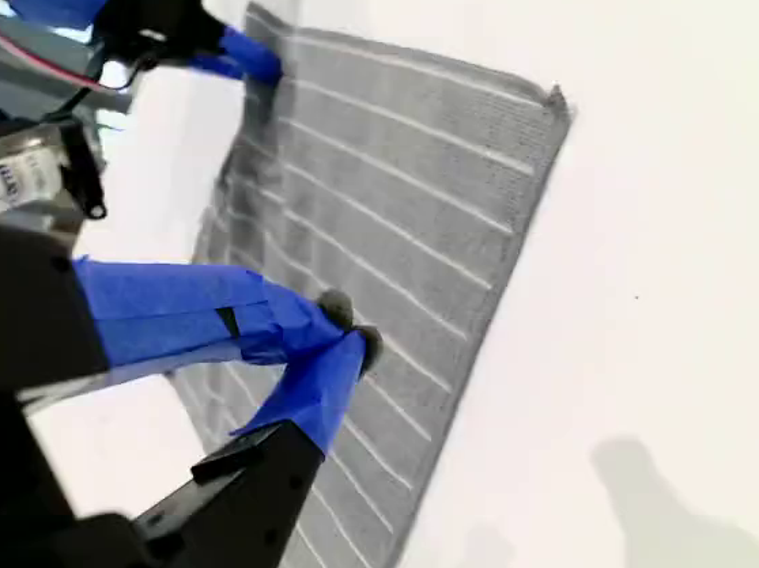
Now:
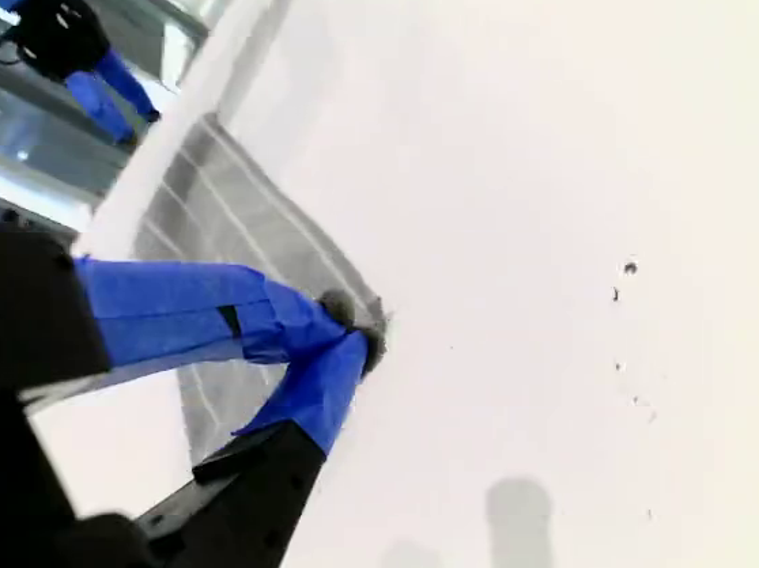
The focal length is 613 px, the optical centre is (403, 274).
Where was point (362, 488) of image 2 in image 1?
[559, 454]
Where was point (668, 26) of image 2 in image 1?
out of view
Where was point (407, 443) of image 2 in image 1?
[600, 406]
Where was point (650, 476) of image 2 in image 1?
out of view
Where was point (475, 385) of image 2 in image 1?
[668, 339]
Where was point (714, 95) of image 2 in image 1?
out of view
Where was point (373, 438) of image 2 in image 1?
[555, 404]
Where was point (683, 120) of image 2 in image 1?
out of view
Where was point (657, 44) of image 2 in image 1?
out of view
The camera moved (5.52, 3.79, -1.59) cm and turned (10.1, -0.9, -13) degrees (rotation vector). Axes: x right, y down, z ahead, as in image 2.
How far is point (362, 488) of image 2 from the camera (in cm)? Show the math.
In image 1: (559, 454)
Lens distortion: small
Corrected for the turn = (559, 454) rotated by (-10.1, 0.9, 13) degrees = (521, 615)
Parallax in x = 521 - 362 = 159 px
Pixels from centre = 521 - 403 = 118 px
Depth = (focal length * move right - pixels from centre * move ahead) / parallax = (613 * 5.52 - 118 * (-1.59)) / 159 = (3383.76 - (-187.62)) / 159 = 3571.38 / 159 = 22.5 cm
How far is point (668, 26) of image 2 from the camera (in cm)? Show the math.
In image 1: out of view, so can't triangulate
Estimated depth ~ 21.2 cm
